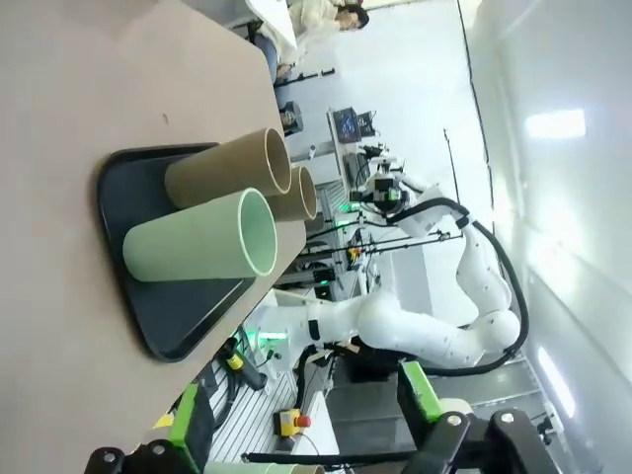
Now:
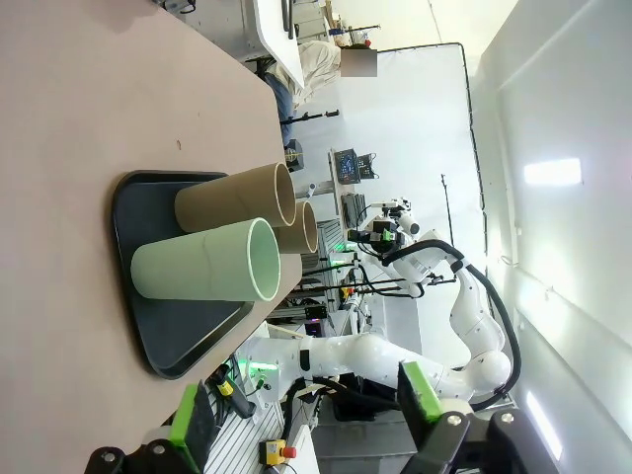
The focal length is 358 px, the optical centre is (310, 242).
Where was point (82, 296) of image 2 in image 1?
[73, 288]
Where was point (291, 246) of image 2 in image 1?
[290, 213]
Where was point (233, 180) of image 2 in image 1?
[224, 149]
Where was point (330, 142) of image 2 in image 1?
[328, 102]
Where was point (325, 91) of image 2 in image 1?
[320, 49]
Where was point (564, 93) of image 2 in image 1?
[564, 45]
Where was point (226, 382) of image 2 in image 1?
[235, 356]
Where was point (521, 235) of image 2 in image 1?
[527, 188]
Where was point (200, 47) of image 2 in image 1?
[182, 16]
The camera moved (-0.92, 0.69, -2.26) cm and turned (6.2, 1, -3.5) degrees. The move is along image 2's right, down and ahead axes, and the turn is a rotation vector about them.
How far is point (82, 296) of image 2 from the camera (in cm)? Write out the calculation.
Match in image 1: (73, 288)
Lens distortion: too large to triangulate
Estimated depth ~ 29.9 cm
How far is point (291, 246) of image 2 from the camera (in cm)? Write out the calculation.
Match in image 1: (290, 213)
Lens distortion: small
Without the rotation = (290, 213) rotated by (-6.2, -1, 3.5) degrees = (284, 250)
Parallax in x = 284 - 291 = -7 px, too small to triangulate
Estimated depth ~ 56.9 cm
